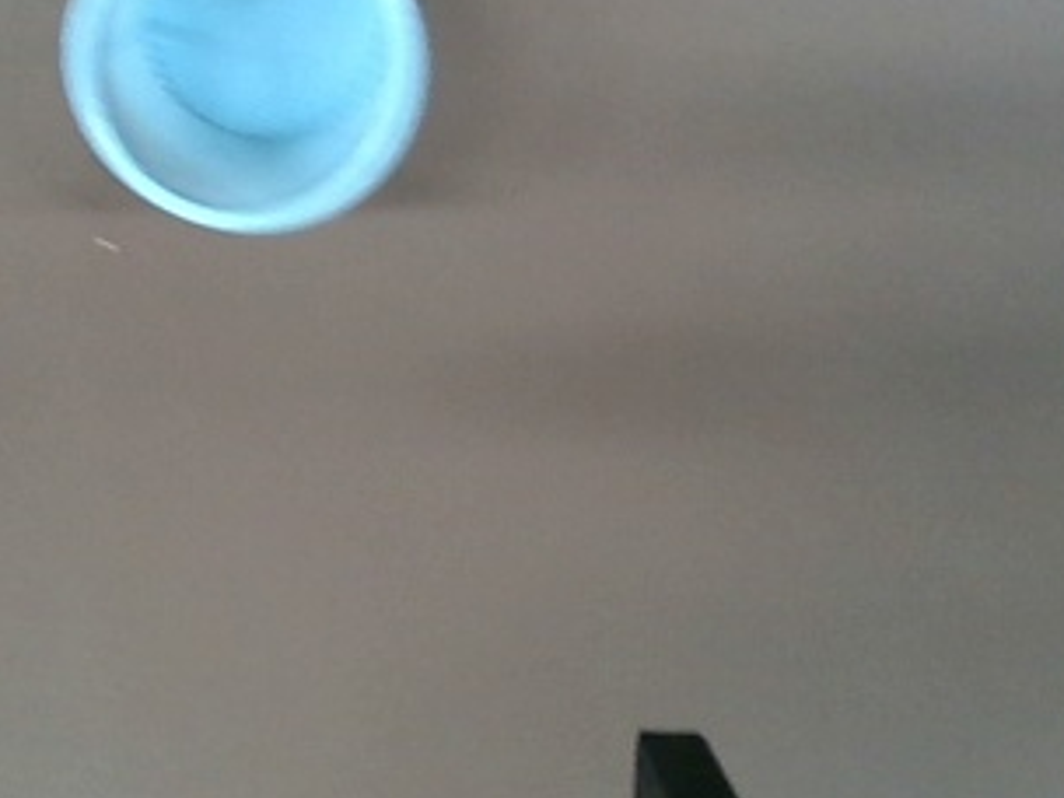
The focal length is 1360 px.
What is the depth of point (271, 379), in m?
0.48
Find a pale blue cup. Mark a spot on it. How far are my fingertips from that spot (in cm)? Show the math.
Where the fingertips would meet: pixel (251, 764), depth ≈ 16.4 cm
Pale blue cup: pixel (243, 36), depth ≈ 44.3 cm
Ahead = object depth - fingertip depth = 44.3 - 16.4 = 27.9 cm
Right of the fingertips ≈ -2.1 cm
Down from the fingertips ≈ -13.6 cm
Total distance = √(ahead² + right² + down²) = √(27.9² + (-2.1)² + (-13.6)²) = 31.1 cm
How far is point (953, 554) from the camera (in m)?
0.50
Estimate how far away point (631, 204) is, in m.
0.46
